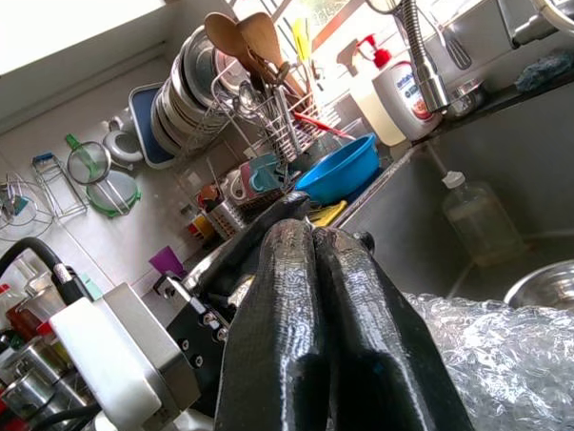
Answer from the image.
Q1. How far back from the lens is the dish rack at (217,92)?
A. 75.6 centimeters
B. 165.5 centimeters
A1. A.

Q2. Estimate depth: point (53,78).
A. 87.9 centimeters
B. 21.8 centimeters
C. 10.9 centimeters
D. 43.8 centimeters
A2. A.

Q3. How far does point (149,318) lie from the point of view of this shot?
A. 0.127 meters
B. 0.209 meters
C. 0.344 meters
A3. A.

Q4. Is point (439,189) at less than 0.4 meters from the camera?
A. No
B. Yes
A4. A.

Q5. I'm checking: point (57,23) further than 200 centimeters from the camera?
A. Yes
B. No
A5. B.

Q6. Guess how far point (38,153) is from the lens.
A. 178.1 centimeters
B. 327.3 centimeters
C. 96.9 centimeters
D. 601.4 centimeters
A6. C.

